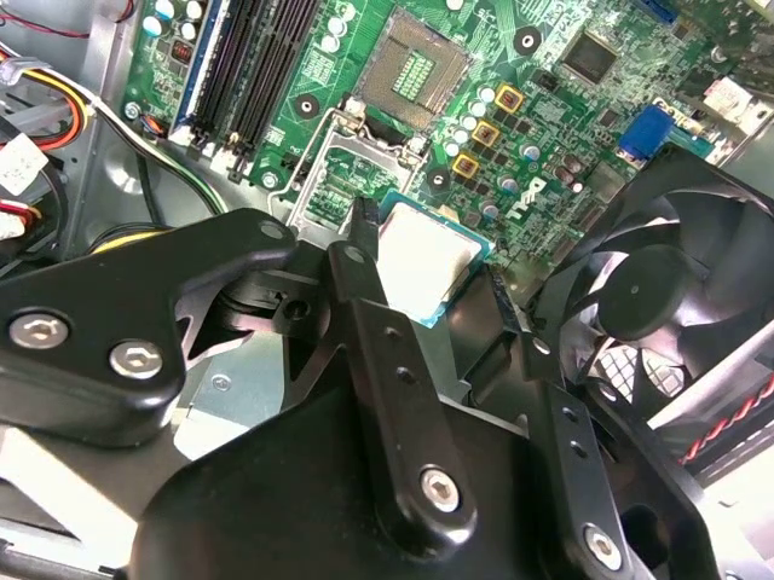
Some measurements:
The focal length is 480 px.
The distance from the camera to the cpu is 6 inches.
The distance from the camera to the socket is 9 inches.
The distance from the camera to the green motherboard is 9 inches.
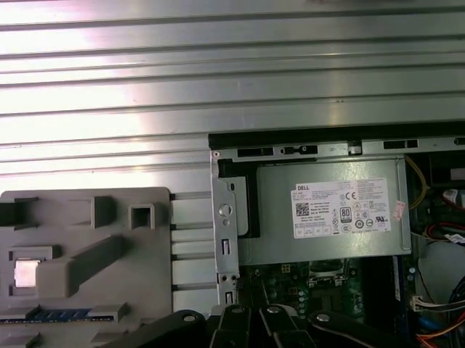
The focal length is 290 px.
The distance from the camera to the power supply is 9 inches.
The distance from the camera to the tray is 15 inches.
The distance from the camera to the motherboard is 14 inches.
